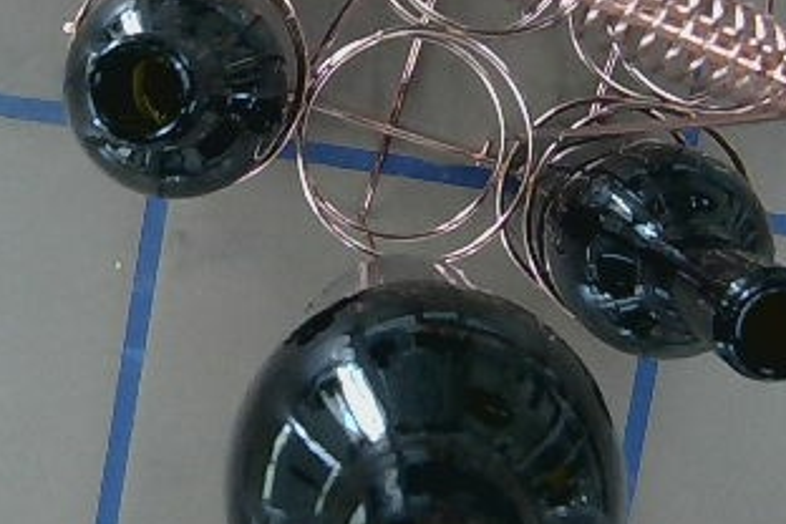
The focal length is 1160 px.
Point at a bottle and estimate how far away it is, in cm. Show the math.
Pixel: (653, 235)
Opposite edges: (662, 356), (704, 154)
Span in pixels = sqrt((704 - 662)**2 + (356 - 154)**2) = 206 px
Actual span ~ 6.7 cm
Distance = focal length * actual span / span in pixels = 1160 * 6.7 / 206 = 37.7 cm
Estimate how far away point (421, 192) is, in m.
0.538
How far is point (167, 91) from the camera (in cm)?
27.6
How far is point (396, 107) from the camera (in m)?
0.531
